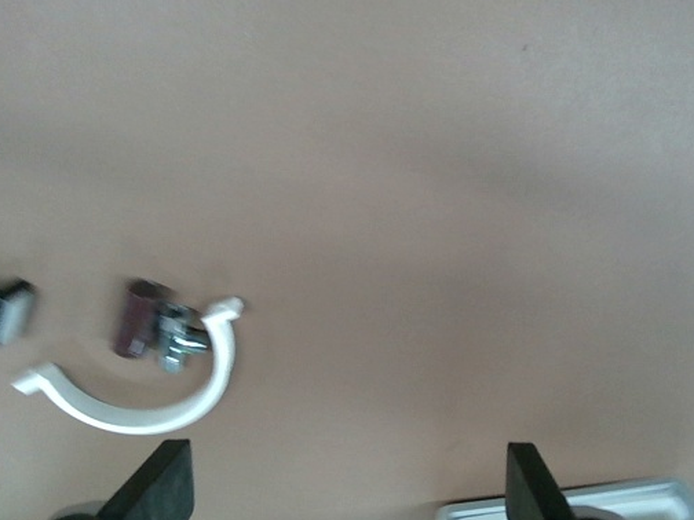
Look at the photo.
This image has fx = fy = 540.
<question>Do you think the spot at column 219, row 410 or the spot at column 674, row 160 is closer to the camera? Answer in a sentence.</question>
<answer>The spot at column 674, row 160 is nearer.</answer>
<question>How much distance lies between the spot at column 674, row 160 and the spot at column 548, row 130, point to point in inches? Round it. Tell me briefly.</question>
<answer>5 in or so.</answer>
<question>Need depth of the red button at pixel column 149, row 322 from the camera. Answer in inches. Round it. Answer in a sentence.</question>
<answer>Its depth is about 17 in.</answer>
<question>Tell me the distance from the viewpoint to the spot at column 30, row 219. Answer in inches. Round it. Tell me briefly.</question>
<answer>Around 17 in.</answer>
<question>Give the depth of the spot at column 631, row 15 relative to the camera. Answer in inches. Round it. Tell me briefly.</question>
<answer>Roughly 15 in.</answer>
